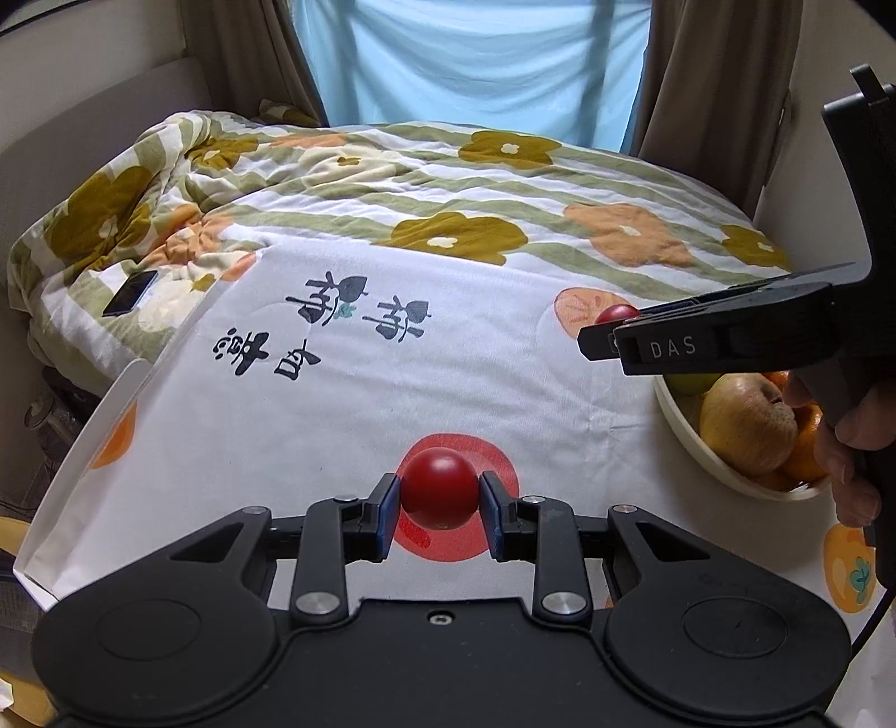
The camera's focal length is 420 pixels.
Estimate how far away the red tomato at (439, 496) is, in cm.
14.7
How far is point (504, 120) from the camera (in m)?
1.31
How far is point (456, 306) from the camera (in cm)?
34.5
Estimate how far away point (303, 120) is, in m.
1.33
